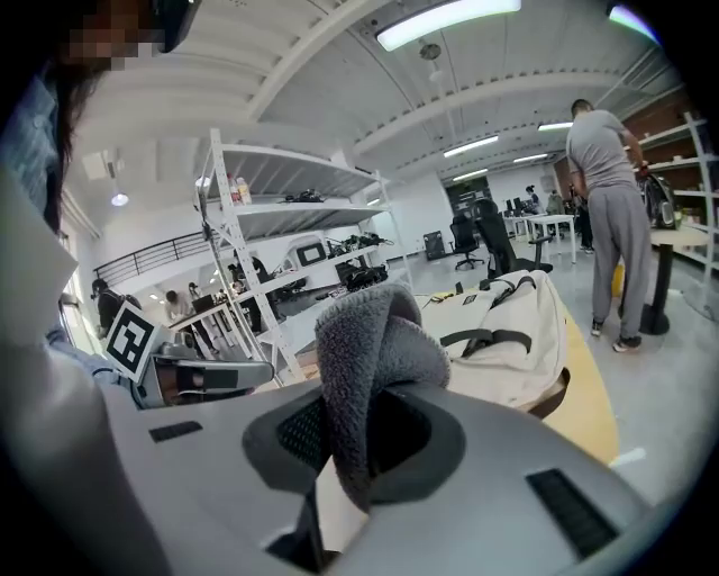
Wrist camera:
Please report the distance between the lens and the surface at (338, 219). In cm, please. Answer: approximately 181.9 cm
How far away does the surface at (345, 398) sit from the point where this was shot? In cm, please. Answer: approximately 7.1 cm
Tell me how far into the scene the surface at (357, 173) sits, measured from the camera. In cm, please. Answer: approximately 166.7 cm
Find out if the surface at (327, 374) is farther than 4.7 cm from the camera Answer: yes
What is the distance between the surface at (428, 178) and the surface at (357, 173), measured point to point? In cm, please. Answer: approximately 422.0 cm
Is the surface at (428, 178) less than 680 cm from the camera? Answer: yes
